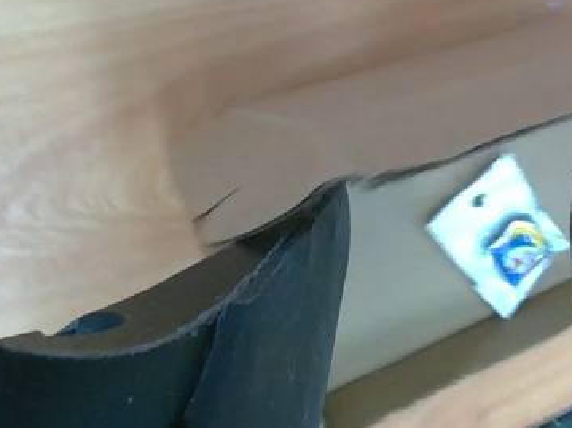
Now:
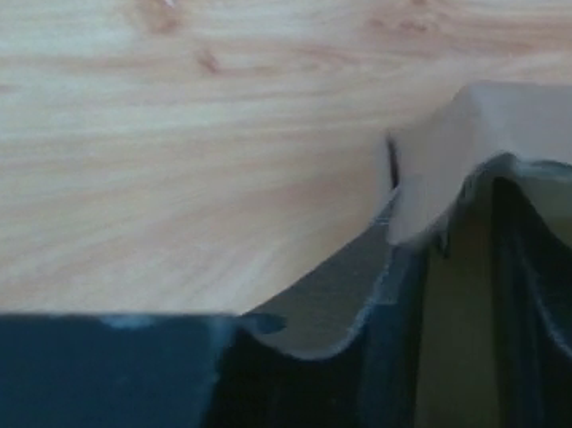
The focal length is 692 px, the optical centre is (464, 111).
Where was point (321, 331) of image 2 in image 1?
on the gripper
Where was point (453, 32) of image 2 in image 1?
out of view
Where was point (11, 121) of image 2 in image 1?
[3, 17]
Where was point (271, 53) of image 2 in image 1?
out of view
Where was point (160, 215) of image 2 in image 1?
[151, 85]
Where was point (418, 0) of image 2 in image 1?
out of view
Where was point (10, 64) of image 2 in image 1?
out of view
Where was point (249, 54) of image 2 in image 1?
out of view
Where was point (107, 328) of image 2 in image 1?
on the gripper
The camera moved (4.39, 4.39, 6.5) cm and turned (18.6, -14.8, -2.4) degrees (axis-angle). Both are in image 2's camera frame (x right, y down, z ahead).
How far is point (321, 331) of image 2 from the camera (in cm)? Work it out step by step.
In image 1: it moves with the camera, so can't triangulate
Depth ≈ 7.2 cm
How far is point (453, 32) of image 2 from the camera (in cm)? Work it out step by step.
In image 1: out of view, so can't triangulate
Depth ≈ 25.9 cm
